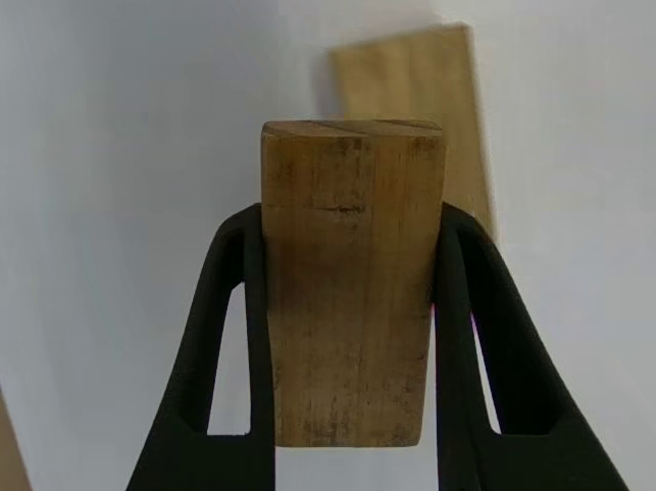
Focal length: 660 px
Do you think the paler tan oblong block @ (415, 98) or the rectangular block @ (351, 291) is closer to the camera? the rectangular block
what is distance of point (620, 57) to the camera 18.9 centimetres
Depth order question: does point (401, 50) come after point (621, 395) going away from the camera? Yes or no? no
distance camera point (123, 163) 18.5 centimetres
Please tell me the depth of point (300, 252) as seen from the camera. 12.6 centimetres
